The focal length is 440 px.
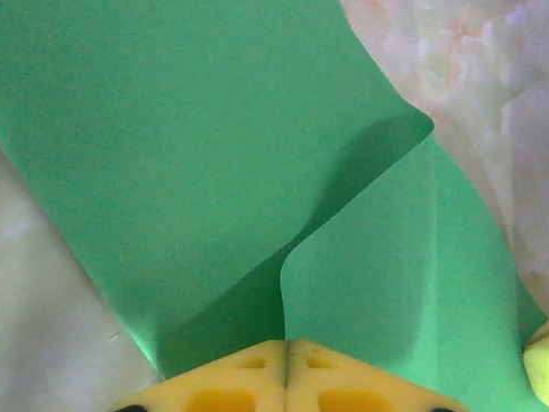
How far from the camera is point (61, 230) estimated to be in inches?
3.41

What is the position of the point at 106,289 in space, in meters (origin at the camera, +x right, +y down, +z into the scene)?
(-0.033, 0.016, 0.087)

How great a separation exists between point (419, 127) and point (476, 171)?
0.084ft

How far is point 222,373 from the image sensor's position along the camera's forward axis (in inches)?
2.97

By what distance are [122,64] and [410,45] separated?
92mm

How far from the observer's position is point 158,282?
0.297 ft

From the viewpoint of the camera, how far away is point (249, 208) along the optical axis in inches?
4.04

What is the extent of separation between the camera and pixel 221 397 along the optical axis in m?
0.07

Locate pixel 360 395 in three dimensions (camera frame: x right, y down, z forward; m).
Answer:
(0.014, 0.031, 0.071)

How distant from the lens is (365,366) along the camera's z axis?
77 millimetres

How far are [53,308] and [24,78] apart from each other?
4.6cm

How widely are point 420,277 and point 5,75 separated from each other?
106mm

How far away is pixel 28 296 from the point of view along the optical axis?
0.08 metres

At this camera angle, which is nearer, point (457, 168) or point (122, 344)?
point (122, 344)

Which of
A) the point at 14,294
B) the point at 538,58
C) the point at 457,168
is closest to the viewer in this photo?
the point at 14,294

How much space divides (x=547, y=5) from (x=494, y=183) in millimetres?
99

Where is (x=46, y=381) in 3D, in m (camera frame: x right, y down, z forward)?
(-0.041, 0.032, 0.080)

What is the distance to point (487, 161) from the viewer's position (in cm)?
14.3

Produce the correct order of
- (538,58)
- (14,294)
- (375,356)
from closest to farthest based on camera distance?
1. (14,294)
2. (375,356)
3. (538,58)

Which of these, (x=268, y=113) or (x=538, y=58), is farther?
(x=538, y=58)

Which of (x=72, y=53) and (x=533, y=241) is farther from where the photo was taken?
(x=533, y=241)

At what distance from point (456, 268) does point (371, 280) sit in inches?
1.18

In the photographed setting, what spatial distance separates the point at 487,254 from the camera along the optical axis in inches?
5.06
